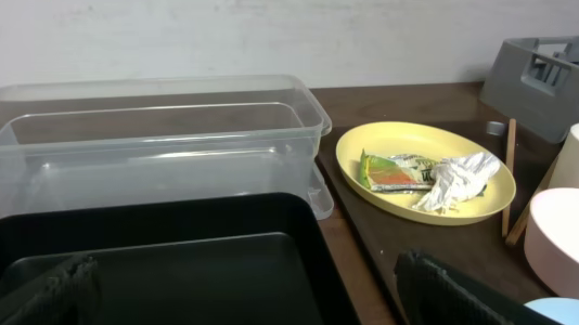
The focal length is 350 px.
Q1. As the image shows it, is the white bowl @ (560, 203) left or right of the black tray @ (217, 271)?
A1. right

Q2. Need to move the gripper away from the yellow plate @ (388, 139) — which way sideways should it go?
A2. left

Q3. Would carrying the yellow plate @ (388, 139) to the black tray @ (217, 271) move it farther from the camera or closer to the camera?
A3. closer

